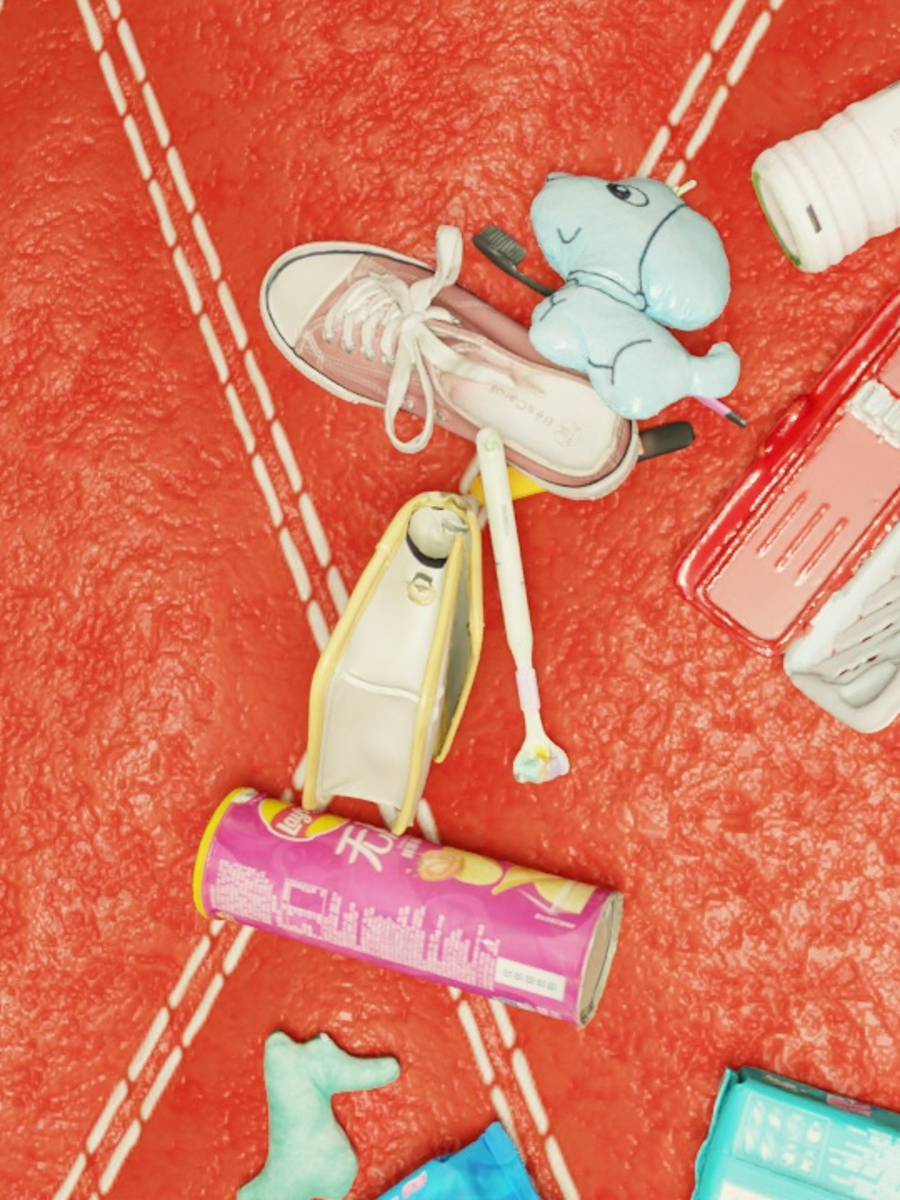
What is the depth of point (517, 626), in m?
0.762
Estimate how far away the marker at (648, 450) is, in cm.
81.9
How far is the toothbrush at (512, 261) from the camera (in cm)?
82.5
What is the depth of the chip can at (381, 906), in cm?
78.4
